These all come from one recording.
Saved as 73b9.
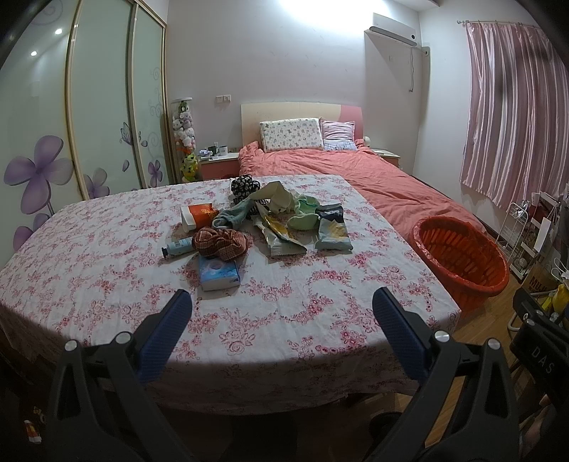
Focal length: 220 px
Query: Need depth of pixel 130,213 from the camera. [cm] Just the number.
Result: 48.7
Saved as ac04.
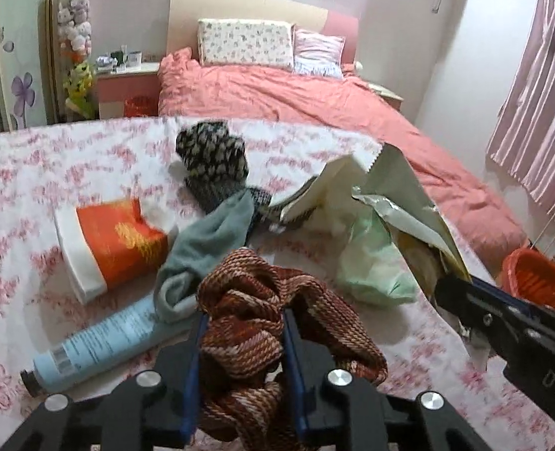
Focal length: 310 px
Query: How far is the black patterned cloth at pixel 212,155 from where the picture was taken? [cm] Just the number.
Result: 29.6
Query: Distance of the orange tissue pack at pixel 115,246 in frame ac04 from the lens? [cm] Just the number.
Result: 17.6
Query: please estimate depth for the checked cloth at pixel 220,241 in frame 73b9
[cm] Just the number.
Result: 29.8
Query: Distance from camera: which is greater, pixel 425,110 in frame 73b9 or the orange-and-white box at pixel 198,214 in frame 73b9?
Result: pixel 425,110 in frame 73b9
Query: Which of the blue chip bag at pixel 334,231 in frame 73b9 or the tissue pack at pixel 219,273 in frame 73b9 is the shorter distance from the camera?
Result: tissue pack
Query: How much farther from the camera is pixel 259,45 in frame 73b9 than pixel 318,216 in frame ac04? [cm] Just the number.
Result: 156.4
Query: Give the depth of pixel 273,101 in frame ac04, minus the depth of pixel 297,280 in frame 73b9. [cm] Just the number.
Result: 112.3
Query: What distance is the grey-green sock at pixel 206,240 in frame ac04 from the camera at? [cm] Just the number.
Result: 20.1
